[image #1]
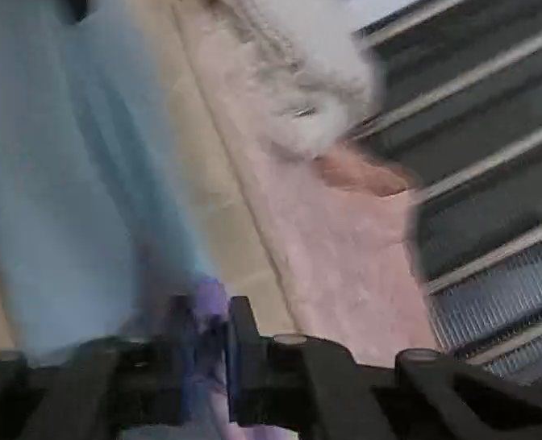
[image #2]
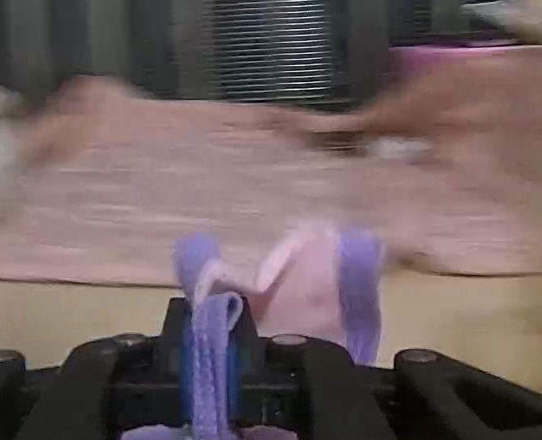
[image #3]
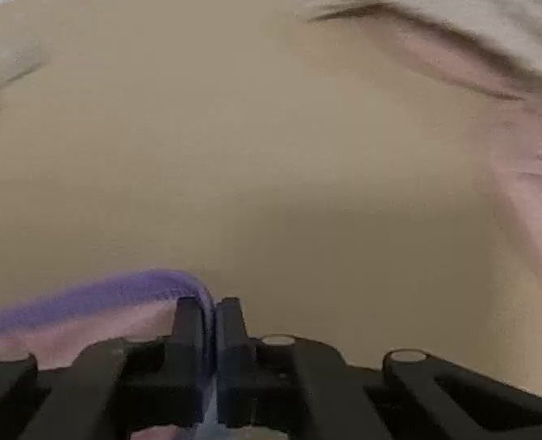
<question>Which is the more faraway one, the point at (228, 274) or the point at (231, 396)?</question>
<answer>The point at (228, 274) is farther.</answer>
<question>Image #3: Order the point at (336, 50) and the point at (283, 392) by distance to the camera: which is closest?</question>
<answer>The nearer one is the point at (283, 392).</answer>
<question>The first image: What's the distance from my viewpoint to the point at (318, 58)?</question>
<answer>About 53.3 cm from the camera.</answer>
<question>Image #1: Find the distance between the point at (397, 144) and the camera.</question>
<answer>Estimated at 94.3 cm.</answer>
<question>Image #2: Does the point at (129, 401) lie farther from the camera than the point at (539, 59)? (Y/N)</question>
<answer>N</answer>
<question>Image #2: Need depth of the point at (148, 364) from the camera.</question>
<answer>Approximately 10.1 cm.</answer>
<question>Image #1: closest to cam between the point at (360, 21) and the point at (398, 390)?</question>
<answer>The point at (398, 390), it seems.</answer>
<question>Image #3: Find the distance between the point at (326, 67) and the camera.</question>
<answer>Roughly 28.6 cm from the viewpoint.</answer>
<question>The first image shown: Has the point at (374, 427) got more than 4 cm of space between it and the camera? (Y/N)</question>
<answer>Y</answer>
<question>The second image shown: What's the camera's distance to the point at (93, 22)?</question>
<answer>89.1 cm or so.</answer>
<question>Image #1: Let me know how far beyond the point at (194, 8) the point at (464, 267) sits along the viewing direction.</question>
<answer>I'd say 37.1 cm.</answer>
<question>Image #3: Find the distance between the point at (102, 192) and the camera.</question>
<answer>Roughly 22.3 cm.</answer>
